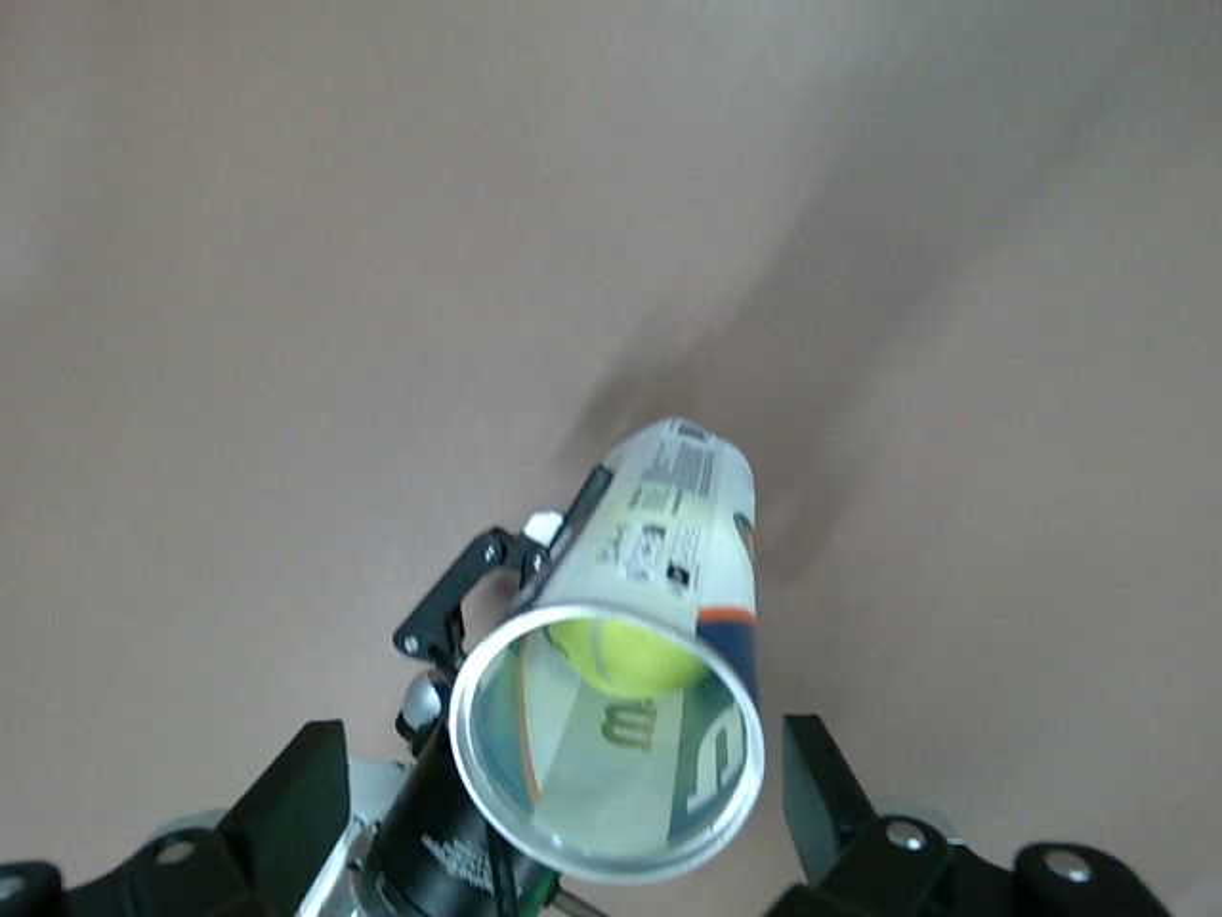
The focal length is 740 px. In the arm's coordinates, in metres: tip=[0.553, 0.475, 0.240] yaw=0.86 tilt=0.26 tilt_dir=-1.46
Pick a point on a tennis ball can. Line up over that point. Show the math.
Tennis ball can: at (608, 734)
Going straight down, the gripper lands at: (672, 437)
Error right in the image ≈ 0.000 m
Error up in the image ≈ -0.041 m
Image right, in the arm's axes = (cos(yaw), sin(yaw)) = (cos(0.86), sin(0.86)) = (0.652, 0.758)
Image up, in the arm's axes = (-sin(yaw), cos(yaw)) = (-0.758, 0.652)
Move = error right * image right + error up * image up = 0.000 * (0.652, 0.758) + (-0.041) * (-0.758, 0.652) = (0.031, -0.027) m
Goal = tip + move = (0.553, 0.475) + (0.031, -0.027) = (0.584, 0.448) m
Distance to move = sqrt(0.031^2 + (-0.027)^2) = 0.041 m
Lined up before the move (within 0.02 m)? 0.041 >= 0.02, so no
